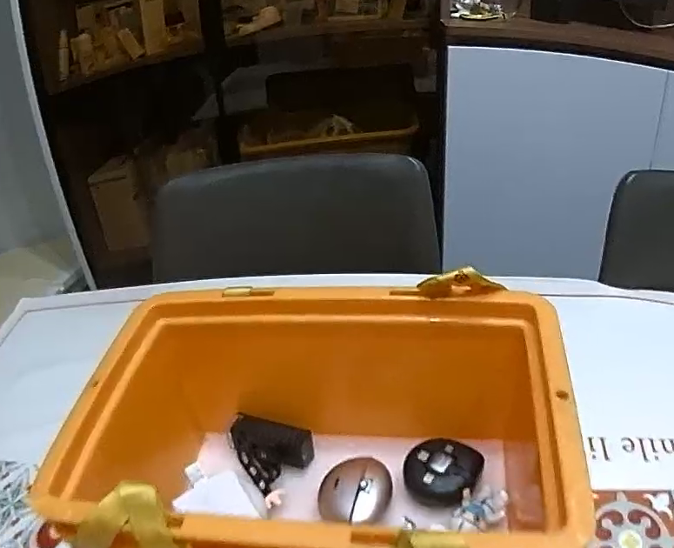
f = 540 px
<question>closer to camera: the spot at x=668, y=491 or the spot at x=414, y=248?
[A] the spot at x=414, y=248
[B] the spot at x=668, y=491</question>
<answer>B</answer>
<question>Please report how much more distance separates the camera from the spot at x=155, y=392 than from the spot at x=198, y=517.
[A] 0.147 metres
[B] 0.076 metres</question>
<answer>A</answer>
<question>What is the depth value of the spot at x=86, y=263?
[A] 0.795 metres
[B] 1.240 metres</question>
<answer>B</answer>
